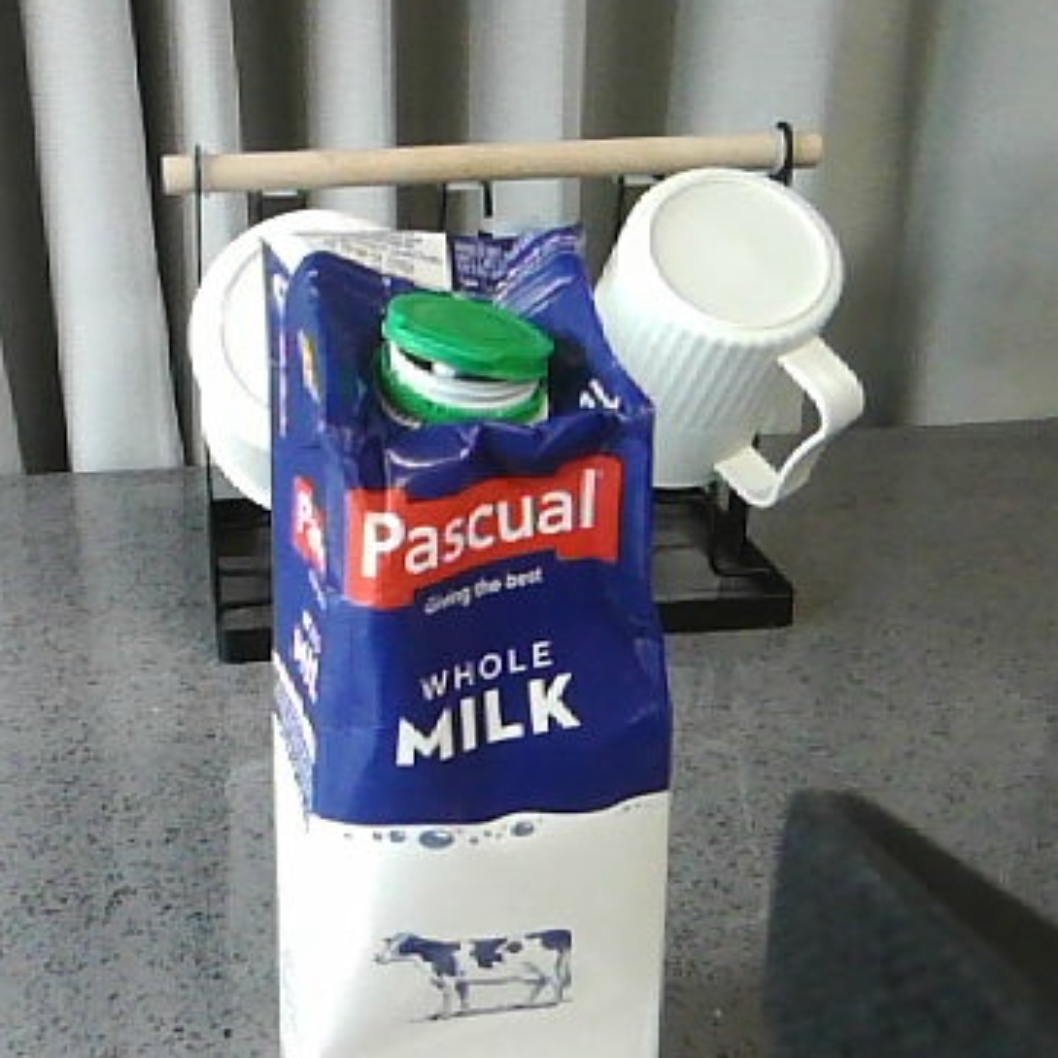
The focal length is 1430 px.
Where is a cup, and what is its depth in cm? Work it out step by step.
Location: (721, 281)
Endpoints: (683, 173), (789, 491)
Apparent span = √((789 - 683)² + (491 - 173)²) = 335 px
True span ≈ 11.8 cm
Depth = focal length · true span / apparent span = 1430 · 11.8 / 335 = 50.4 cm
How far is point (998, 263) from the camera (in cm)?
72.9
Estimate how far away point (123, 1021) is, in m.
0.368
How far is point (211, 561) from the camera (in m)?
0.593
